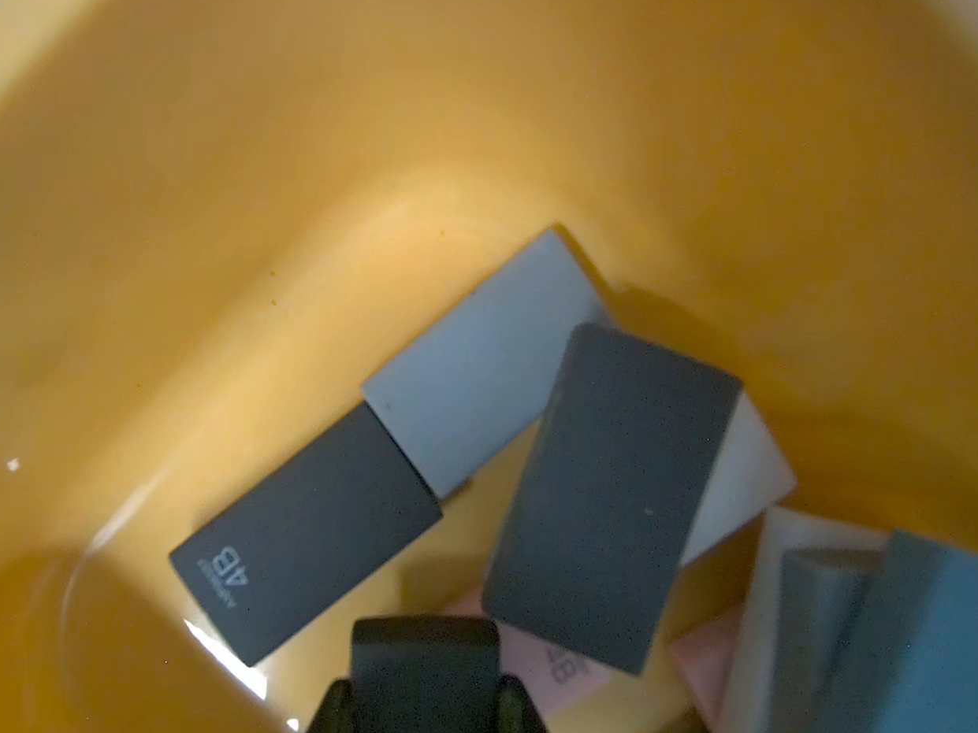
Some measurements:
On a centred gripper, which side is a bumper pad against the dark grey eraser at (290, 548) least needed, right or left? right
If the robot was trying to centre the dark grey eraser, did its aim overshoot to the right? yes
